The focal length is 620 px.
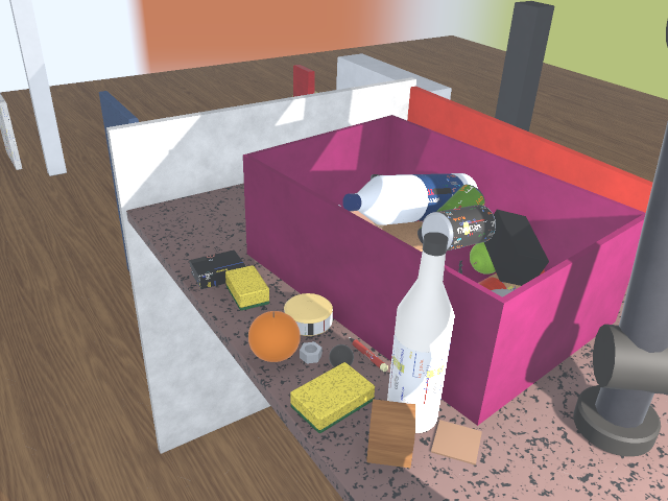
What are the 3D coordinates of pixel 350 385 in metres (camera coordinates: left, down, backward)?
(-0.024, 0.201, -0.926)

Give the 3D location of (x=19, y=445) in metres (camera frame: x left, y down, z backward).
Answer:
(0.941, 0.582, -1.861)

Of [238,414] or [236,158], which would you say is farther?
[238,414]

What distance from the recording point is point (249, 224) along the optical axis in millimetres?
1241

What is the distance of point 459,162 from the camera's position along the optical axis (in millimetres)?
1284

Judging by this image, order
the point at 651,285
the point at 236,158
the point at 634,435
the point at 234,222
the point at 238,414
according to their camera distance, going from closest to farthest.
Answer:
the point at 651,285
the point at 634,435
the point at 234,222
the point at 236,158
the point at 238,414

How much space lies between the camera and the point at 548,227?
3.834 feet

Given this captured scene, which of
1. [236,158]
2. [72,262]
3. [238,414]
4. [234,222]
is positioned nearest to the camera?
[234,222]

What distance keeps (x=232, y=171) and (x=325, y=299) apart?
1.891ft

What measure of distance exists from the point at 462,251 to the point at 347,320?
1.214 feet

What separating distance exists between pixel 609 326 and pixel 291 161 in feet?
2.22

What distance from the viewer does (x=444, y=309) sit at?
79.7 cm

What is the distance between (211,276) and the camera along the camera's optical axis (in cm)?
117.1

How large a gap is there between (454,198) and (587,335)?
326 mm

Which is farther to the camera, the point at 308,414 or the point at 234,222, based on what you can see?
the point at 234,222

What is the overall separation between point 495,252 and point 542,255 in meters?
0.09

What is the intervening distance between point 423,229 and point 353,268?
13.3cm

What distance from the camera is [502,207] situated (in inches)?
48.67

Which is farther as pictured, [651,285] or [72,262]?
[72,262]

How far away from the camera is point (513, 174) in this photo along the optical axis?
3.913 feet

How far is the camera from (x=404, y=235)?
115.1 centimetres

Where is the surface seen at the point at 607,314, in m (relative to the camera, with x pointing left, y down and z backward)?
(-0.479, 0.112, -1.089)

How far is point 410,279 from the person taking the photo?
917mm
